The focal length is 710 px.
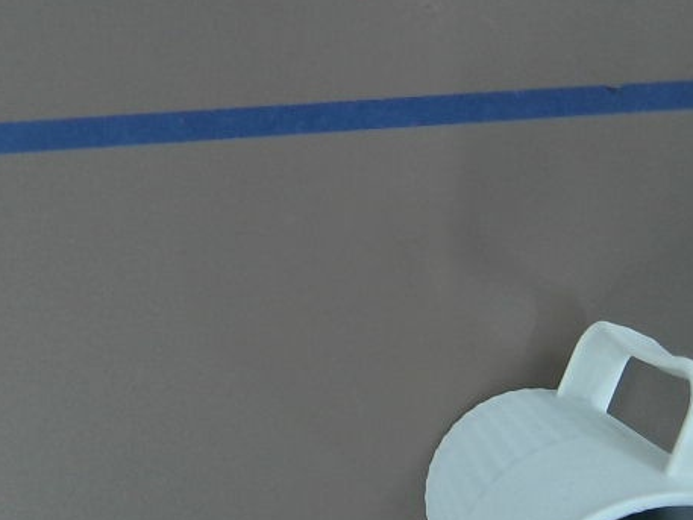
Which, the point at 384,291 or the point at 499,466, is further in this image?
the point at 384,291

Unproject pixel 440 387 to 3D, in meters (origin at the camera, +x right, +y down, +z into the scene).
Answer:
(0.033, 0.045, 0.247)

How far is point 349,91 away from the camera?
23.6 cm

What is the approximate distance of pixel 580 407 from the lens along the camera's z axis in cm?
22.9

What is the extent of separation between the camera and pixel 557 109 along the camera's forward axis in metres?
0.241

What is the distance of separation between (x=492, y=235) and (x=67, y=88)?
0.488 ft

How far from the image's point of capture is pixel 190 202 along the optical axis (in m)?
0.237

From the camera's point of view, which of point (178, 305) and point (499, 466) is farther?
point (178, 305)

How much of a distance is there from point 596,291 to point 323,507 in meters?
0.123

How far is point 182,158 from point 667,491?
17.3 cm

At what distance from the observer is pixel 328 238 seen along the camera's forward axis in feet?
0.788

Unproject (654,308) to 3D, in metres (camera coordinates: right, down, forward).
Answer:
(0.109, 0.017, 0.247)

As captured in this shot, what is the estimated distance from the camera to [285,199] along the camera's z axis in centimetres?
23.8

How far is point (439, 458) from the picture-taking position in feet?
0.778

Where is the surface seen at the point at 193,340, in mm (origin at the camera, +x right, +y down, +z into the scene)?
(-52, 27, 241)

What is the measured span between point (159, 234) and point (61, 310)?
0.042m

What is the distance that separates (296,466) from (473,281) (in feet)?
0.295

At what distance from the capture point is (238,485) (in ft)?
0.810

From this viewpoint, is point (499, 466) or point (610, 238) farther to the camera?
point (610, 238)

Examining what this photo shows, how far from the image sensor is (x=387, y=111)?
0.237m

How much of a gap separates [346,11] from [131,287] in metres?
0.116
